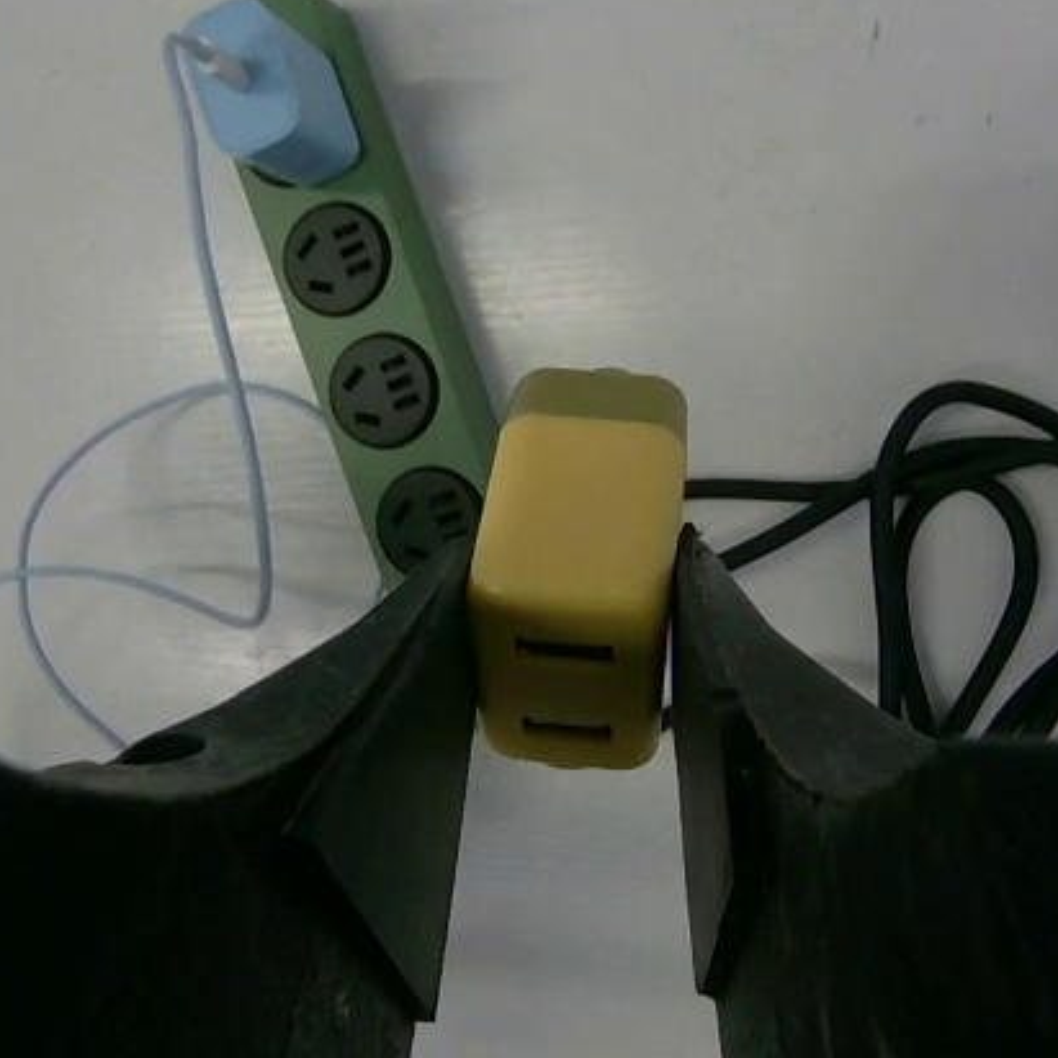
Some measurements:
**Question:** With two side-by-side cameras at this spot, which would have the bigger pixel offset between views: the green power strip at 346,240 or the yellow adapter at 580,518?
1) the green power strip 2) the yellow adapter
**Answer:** 2) the yellow adapter

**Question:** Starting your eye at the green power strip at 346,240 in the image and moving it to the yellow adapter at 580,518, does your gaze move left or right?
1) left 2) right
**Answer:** 2) right

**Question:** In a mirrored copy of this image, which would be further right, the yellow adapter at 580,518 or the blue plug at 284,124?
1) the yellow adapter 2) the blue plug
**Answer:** 2) the blue plug

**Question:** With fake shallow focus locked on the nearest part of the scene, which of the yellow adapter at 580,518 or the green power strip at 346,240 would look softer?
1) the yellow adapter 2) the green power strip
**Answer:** 2) the green power strip

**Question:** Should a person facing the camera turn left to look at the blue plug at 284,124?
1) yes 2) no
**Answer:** 2) no

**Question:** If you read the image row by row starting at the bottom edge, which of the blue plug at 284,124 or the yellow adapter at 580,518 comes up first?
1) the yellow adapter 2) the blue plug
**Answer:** 1) the yellow adapter

